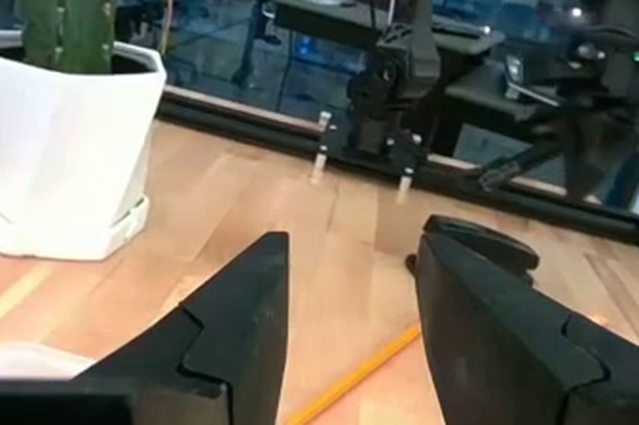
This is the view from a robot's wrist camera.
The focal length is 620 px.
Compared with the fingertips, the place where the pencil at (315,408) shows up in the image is lower.
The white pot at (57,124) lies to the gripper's left.
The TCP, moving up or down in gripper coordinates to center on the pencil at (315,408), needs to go 20 cm down.
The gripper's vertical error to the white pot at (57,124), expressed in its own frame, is 6 cm down.
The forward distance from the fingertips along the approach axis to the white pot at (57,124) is 28 cm.
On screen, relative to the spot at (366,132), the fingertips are lower.
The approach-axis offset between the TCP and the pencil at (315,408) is 18 cm.
